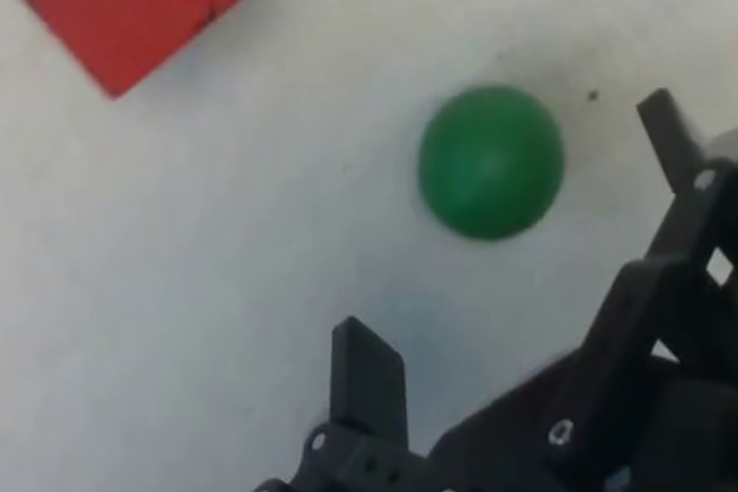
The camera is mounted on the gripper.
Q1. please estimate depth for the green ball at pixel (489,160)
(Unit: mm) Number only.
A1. 275

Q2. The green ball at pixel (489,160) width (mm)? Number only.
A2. 41

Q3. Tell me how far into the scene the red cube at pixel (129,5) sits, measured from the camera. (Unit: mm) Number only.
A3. 244

